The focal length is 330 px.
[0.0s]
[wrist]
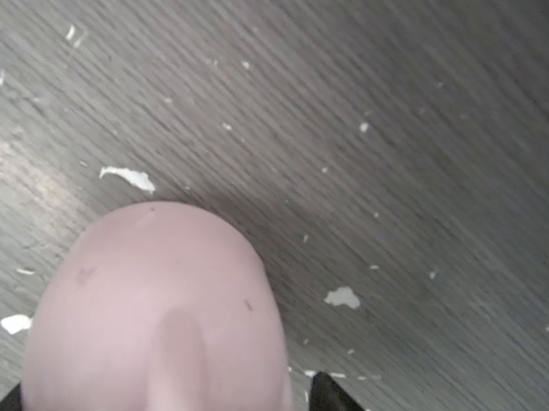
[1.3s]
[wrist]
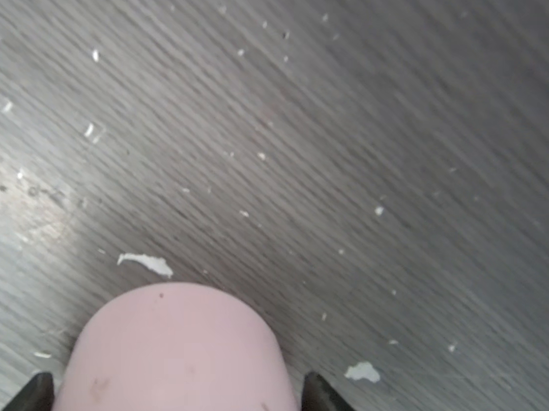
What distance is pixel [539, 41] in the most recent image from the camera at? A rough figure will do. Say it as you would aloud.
four inches

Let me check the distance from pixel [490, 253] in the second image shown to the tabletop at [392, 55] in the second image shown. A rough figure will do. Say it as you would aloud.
two inches

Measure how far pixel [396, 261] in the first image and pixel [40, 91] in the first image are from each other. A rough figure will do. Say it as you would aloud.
four inches

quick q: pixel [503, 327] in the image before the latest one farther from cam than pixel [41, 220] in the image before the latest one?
yep

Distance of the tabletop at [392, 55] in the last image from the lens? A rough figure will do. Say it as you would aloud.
four inches

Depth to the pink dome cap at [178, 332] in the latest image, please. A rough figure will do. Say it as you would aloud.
three inches

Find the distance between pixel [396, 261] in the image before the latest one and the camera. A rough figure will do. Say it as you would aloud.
four inches

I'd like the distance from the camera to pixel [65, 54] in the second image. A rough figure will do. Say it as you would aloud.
three inches

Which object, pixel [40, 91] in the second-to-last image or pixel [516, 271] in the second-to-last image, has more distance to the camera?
pixel [516, 271] in the second-to-last image

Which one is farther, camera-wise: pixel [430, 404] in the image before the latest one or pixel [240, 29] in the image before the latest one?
pixel [430, 404] in the image before the latest one

